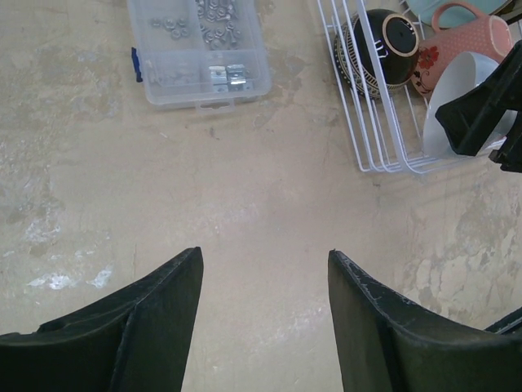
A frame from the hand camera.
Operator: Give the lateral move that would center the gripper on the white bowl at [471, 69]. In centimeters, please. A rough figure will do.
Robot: Right by 20 centimeters.
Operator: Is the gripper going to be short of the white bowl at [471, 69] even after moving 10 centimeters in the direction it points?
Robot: Yes.
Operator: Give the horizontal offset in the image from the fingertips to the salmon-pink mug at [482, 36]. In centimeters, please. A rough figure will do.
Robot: Right by 24 centimeters.
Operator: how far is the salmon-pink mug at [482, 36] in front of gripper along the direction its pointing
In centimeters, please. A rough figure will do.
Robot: Roughly 33 centimeters.
